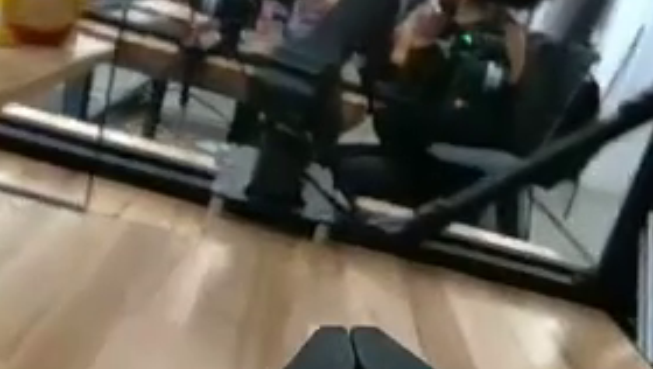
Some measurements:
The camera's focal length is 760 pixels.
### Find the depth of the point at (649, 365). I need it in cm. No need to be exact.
70 cm

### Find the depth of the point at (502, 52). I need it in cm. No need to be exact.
178 cm

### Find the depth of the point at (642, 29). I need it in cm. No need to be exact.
515 cm

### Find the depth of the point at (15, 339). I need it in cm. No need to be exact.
44 cm

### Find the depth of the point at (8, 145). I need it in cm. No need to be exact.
76 cm

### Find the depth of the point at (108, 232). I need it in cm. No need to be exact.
64 cm

